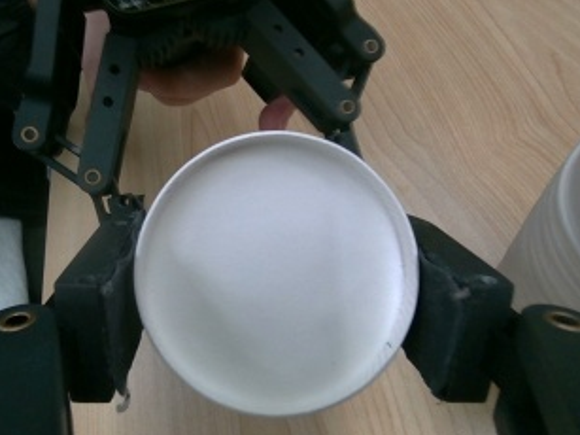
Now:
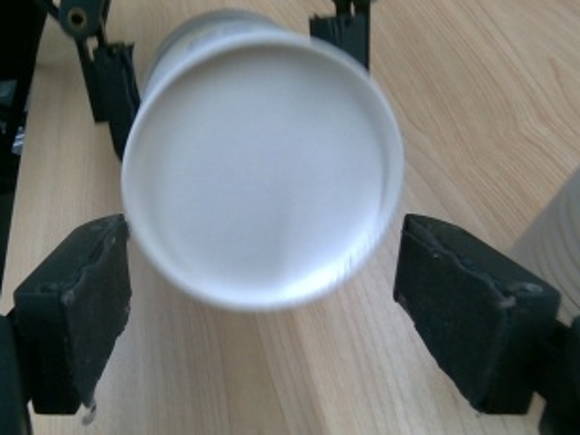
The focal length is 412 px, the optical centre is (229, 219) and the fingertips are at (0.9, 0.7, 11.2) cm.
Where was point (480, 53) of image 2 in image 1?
[479, 54]
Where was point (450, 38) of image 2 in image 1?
[448, 41]
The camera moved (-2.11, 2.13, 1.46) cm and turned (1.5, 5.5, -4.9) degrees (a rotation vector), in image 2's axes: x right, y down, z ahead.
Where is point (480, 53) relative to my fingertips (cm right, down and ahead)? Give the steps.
Match in image 1: (479, 54)
Lens distortion: small
Corrected for the turn = (479, 54) rotated by (-1.5, -5.5, 4.9) degrees = (437, 93)
Shift in x = 437 - 480 = -43 px
Pixels from centre = 437 - 229 = 208 px
Depth = (focal length * move right - pixels from centre * move ahead) / shift = (412 * (-2.11) - 208 * 1.46) / (-43) = (-869.32 - 303.68) / (-43) = -1173 / (-43) = 27.3 cm
Right of the camera ≈ 16.9 cm
Down from the camera ≈ -11.0 cm
Offset = (right, down, depth) - fingertips = (16.9, -11.0, 27.3) - (0.9, 0.7, 11.2) = (16.0, -11.7, 16.1) cm
Between the fingers? no
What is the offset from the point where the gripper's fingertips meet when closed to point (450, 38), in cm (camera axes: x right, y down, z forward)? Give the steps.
Match in image 1: (448, 41)
Lens distortion: small
Corrected for the turn = (448, 41) rotated by (-1.5, -5.5, 4.9) degrees = (411, 78)
Shift in y = 78 - 38 = 40 px
Pixels from centre = 78 - 219 = -141 px
Depth = (focal length * move down - pixels from centre * move ahead) / shift = (412 * 2.13 - (-141) * 1.46) / 40 = (877.56 - (-205.86)) / 40 = 1083.42 / 40 = 27.1 cm
Right of the camera = (x - centre x) * depth / focal length = (450 - 229) * 27.1 / 412 = 14.5 cm
Down from the camera = (y - centre y) * depth / focal length = (38 - 219) * 27.1 / 412 = -11.9 cm
Offset = (right, down, depth) - fingertips = (14.5, -11.9, 27.1) - (0.9, 0.7, 11.2) = (13.6, -12.6, 15.9) cm
Between the fingers? no
